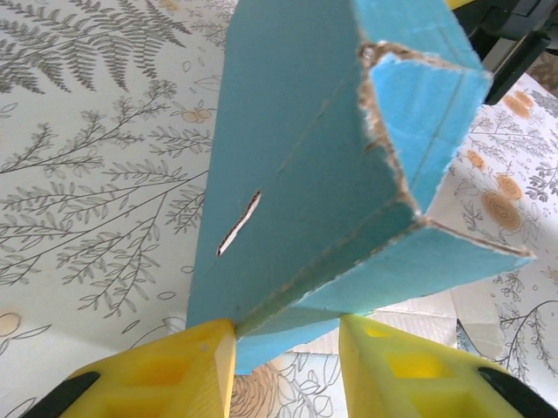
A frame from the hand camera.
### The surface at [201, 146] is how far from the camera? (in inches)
8.1

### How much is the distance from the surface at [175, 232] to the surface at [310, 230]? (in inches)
4.6

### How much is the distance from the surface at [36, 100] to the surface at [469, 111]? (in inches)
8.2

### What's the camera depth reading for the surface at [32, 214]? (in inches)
5.9

